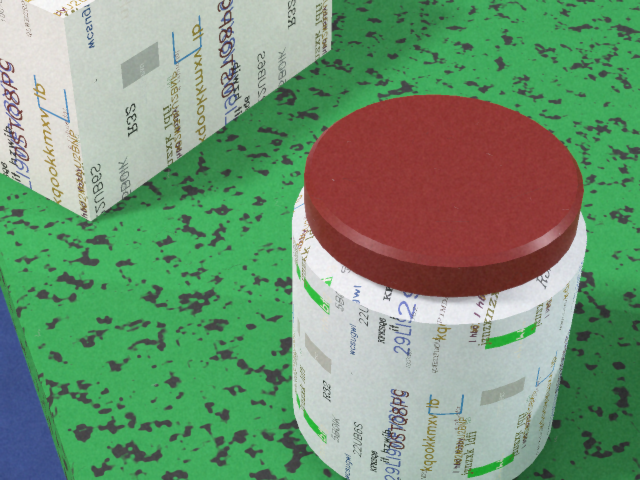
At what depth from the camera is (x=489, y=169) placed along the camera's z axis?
0.375 meters

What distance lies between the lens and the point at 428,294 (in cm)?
35.3

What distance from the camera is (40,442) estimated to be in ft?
3.696

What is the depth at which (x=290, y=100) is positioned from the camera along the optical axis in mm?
584

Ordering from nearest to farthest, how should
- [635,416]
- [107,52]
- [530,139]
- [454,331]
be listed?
[454,331] < [530,139] < [635,416] < [107,52]

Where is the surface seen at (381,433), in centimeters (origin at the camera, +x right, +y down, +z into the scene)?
(1.9, 5.9, 38.9)

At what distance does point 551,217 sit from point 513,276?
2.1 cm

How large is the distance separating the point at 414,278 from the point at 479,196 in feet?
0.111

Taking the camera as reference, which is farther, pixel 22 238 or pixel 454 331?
pixel 22 238

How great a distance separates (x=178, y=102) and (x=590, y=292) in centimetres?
18.4

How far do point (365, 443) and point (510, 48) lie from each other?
284mm

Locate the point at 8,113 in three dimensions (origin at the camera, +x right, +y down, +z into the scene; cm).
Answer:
(-12.4, -5.0, 51.1)

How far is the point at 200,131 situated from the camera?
553 mm

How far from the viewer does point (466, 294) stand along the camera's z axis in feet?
1.156

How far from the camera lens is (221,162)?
21.56 inches

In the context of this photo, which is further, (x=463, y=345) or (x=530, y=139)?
(x=530, y=139)

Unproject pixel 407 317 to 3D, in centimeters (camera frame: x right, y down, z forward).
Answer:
(2.4, 2.1, 35.6)

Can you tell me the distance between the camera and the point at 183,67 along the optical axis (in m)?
0.525

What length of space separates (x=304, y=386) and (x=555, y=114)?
0.227 metres

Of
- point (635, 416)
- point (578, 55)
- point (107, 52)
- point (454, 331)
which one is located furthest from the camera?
point (578, 55)

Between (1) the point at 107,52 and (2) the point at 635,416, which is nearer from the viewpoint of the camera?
(2) the point at 635,416

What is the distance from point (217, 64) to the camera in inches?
21.39

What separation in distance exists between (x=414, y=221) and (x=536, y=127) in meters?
0.060
